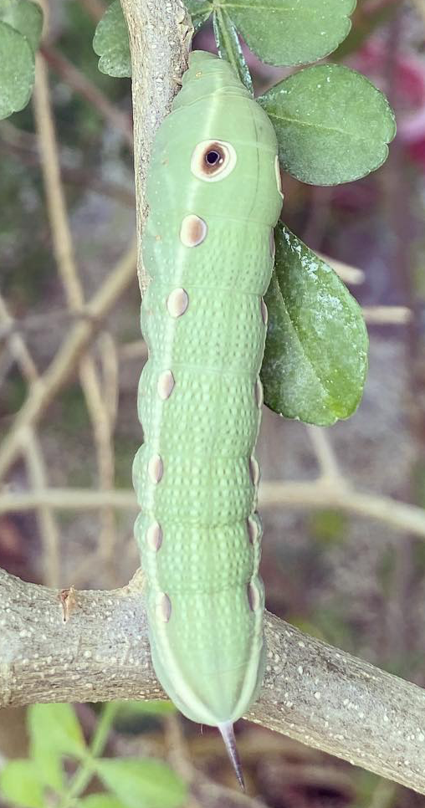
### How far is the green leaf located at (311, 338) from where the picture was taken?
0.142 meters

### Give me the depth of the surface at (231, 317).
0.139 meters

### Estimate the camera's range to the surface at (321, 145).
0.138 meters

